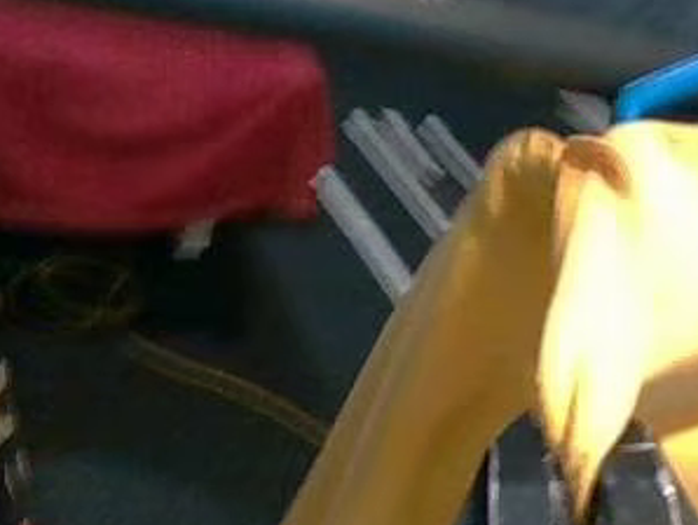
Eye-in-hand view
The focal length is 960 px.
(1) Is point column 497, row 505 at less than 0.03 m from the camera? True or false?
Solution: False.
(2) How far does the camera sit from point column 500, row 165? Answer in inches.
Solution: Looks like 5.4 in.
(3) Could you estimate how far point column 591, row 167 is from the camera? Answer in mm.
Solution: I'd estimate 130 mm.
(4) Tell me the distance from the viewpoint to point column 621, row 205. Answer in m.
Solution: The depth is 0.122 m.
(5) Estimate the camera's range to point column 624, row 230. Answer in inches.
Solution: Maybe 4.6 in.
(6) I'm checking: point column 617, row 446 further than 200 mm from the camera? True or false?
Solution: False.
